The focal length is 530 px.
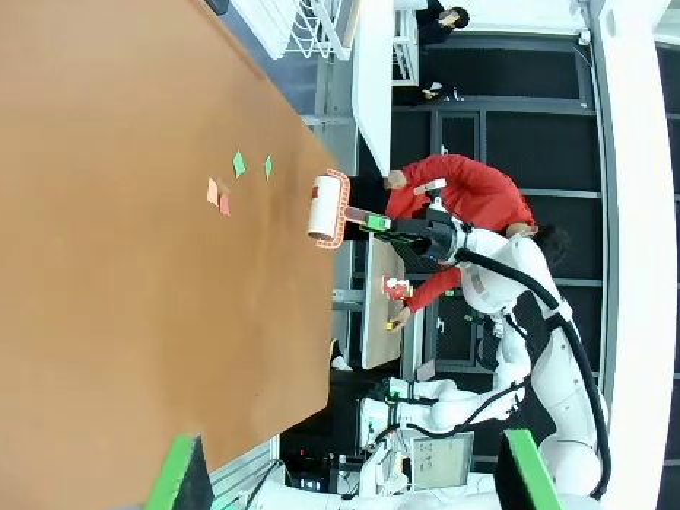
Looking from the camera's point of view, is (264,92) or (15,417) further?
(264,92)

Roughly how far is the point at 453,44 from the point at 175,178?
3.241 m

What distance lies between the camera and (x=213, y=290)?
654 mm

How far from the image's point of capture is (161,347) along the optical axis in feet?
1.728

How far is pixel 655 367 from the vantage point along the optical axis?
8.435 feet

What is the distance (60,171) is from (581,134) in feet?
10.811

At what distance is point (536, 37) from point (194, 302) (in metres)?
3.401

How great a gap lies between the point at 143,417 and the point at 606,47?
338.7cm

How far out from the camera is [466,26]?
3319mm

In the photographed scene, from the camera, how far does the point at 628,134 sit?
2.785m

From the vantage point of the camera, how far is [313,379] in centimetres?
109.4

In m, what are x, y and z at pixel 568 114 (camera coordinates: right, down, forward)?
(1.457, -0.928, 3.116)

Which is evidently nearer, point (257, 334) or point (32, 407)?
point (32, 407)

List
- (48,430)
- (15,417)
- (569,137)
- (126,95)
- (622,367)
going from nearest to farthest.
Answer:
(15,417), (48,430), (126,95), (622,367), (569,137)

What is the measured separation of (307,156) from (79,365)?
2.405 ft

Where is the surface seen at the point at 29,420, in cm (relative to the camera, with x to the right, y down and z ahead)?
(-23.2, 11.9, 33.3)

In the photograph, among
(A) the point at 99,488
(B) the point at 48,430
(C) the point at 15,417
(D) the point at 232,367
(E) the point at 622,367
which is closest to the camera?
(C) the point at 15,417

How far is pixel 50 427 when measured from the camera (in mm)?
355

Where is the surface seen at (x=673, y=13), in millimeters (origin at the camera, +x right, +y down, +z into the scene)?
(2253, -1708, 2853)

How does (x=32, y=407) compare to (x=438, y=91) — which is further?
(x=438, y=91)

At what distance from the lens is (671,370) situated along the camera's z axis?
2546mm

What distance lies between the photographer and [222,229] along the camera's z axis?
0.681 m

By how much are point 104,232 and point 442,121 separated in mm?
3101
